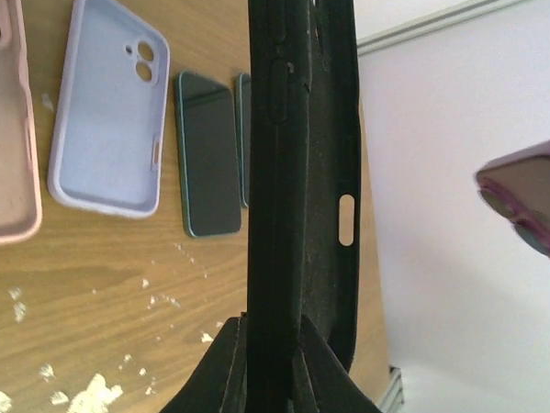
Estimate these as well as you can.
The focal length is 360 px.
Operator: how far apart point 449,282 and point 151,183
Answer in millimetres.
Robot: Straight line: 676 millimetres.
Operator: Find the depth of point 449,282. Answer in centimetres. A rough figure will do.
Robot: The camera is 74 centimetres from point 449,282.
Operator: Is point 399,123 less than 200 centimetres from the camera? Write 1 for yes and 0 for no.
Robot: 1
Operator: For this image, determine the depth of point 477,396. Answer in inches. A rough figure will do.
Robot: 28 inches from the camera.
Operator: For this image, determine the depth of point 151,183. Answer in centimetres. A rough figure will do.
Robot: That's 27 centimetres.
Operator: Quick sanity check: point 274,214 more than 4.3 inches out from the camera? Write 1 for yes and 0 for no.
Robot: 0
